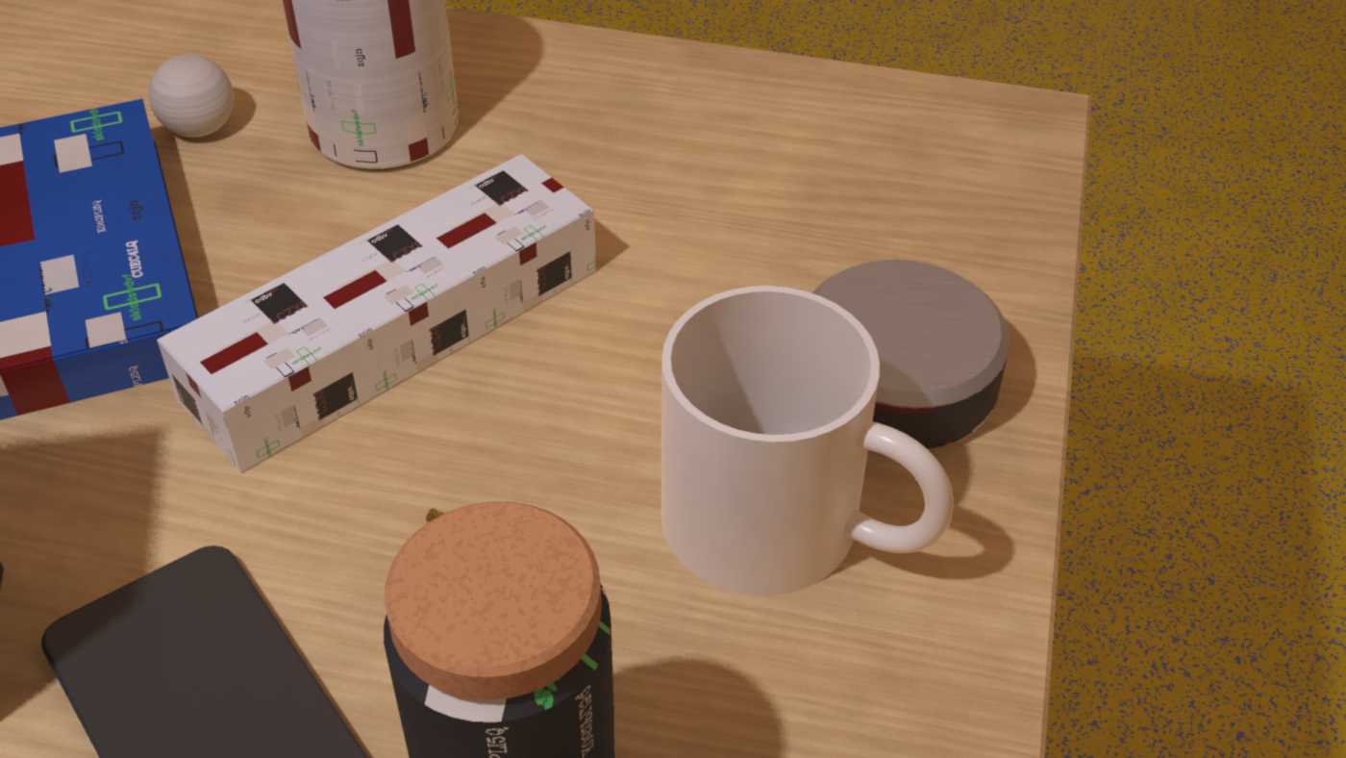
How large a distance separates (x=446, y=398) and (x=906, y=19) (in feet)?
4.601

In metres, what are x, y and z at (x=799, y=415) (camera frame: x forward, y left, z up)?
(0.613, -0.050, -0.014)

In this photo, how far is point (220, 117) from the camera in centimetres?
75.6

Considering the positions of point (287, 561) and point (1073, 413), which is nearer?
point (287, 561)

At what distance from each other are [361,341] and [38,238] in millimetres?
166

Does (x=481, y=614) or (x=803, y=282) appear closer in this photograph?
(x=481, y=614)

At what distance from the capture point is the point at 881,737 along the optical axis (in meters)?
0.542

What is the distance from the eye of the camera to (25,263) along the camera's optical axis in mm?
667

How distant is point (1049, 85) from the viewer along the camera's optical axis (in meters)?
1.831

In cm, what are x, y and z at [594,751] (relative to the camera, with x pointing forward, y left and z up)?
(46.1, 2.3, -11.0)

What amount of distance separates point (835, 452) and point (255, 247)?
318 mm

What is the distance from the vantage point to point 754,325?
0.583 m

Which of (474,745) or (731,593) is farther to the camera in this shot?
(731,593)

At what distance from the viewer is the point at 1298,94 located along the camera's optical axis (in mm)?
1823

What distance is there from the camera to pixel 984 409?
2.063 ft

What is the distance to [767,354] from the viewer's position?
0.594 m

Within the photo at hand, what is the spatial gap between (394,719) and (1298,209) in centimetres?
140.4
